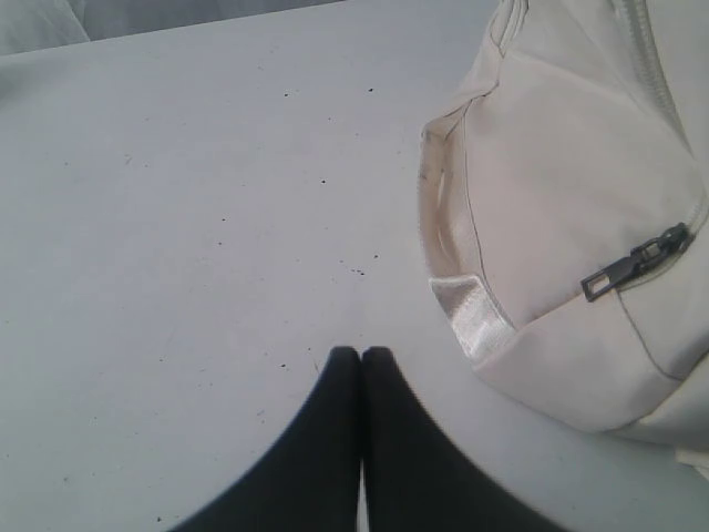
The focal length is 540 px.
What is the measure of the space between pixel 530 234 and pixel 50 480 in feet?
0.825

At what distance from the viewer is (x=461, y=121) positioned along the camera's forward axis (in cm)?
36.1

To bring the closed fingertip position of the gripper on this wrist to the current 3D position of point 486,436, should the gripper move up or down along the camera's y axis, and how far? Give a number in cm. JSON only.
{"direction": "down", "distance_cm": 5.6}

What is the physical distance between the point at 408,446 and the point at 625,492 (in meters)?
0.190

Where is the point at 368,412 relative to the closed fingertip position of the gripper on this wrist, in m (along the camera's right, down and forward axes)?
(0.001, -0.004, -0.030)

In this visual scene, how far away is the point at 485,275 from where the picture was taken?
26.0 centimetres

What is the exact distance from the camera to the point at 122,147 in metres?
0.484

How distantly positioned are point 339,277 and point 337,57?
1.015 feet

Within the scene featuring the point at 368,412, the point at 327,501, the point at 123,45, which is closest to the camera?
the point at 327,501

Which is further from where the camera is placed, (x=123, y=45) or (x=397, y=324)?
(x=123, y=45)

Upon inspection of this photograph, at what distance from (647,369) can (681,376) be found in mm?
10

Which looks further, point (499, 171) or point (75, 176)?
point (75, 176)

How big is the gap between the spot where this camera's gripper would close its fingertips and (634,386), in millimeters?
121

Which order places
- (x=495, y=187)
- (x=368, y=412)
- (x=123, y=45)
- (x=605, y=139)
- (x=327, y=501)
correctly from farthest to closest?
(x=123, y=45) > (x=495, y=187) > (x=605, y=139) > (x=368, y=412) > (x=327, y=501)

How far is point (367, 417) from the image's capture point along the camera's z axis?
9.0cm

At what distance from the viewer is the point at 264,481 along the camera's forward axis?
2.73 inches

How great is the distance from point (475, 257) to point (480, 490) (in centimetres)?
21.1

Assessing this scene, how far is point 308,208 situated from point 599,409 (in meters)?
0.229

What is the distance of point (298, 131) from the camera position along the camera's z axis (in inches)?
18.09

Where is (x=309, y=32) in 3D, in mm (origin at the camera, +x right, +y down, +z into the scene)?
(-48, -233, 612)

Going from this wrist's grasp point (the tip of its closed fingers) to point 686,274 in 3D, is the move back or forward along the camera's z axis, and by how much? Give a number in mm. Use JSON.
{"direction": "forward", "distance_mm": 56}

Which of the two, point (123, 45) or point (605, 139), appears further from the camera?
point (123, 45)

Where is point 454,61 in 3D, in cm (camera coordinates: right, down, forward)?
(9.5, -16.7, 50.9)

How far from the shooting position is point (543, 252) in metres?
0.239

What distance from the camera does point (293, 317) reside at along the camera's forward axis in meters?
0.310

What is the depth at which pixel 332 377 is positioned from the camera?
3.96 inches

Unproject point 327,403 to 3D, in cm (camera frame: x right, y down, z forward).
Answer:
(-0.4, 2.7, 9.1)
